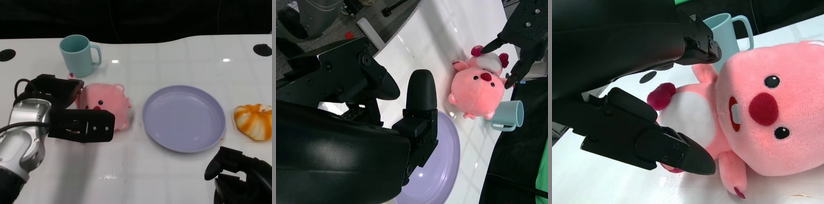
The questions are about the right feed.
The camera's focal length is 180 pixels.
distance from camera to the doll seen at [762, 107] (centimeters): 12.7
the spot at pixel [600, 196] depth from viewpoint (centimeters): 23.7
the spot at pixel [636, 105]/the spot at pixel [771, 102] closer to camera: spot at pixel [636, 105]
